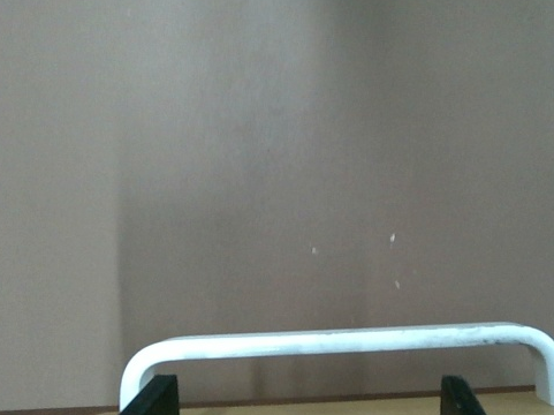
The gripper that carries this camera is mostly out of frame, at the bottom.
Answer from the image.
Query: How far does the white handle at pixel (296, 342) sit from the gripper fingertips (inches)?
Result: 1.2 inches
